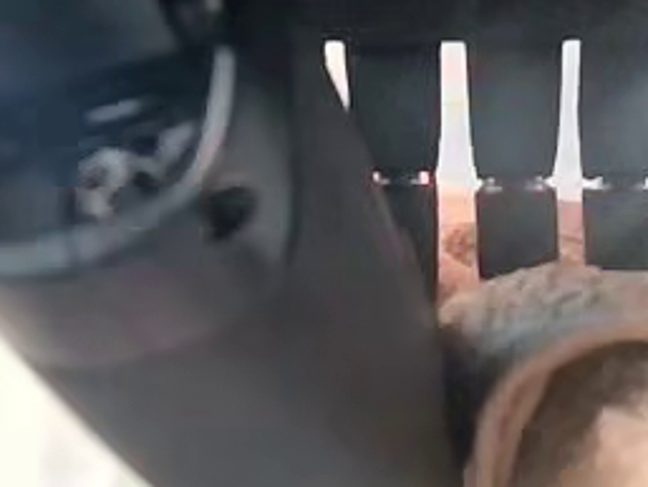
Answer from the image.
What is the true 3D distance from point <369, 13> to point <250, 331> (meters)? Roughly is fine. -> 0.03 meters.
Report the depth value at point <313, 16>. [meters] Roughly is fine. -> 0.07 meters.
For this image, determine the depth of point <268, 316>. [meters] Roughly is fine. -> 0.06 meters.
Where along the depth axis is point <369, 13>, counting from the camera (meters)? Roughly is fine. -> 0.07 meters.
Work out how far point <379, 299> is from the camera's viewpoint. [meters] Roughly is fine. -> 0.07 meters.
